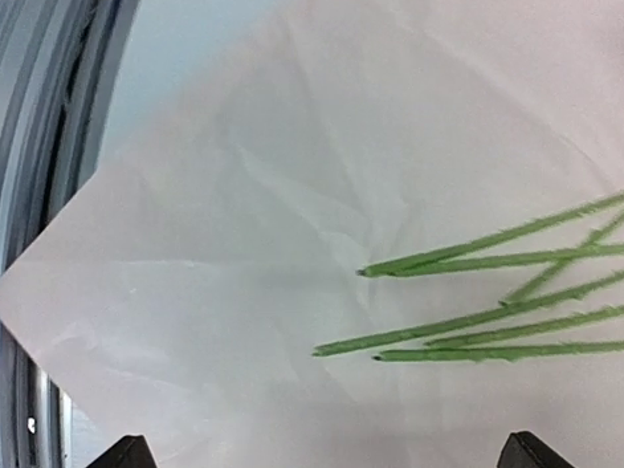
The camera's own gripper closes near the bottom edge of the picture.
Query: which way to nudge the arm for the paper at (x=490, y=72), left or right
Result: right
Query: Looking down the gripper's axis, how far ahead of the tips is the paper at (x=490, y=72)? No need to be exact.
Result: 0.19 meters
